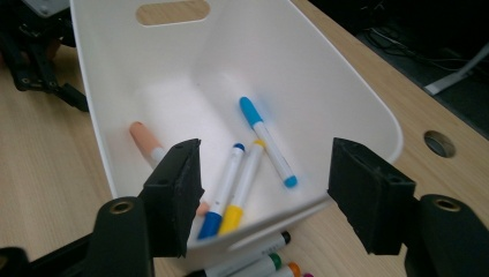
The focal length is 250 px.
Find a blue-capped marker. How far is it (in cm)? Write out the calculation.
Location: (248, 110)
Endpoints: (241, 97), (293, 186)
Size in pixels = √((293 − 241)² + (186 − 97)²) = 103 px
Real size ≈ 13.1 cm
Depth = focal length × real size / size in pixels = 250 × 13.1 / 103 = 31.8 cm
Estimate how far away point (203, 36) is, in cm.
31.5
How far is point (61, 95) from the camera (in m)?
0.271
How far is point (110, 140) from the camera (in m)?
0.152
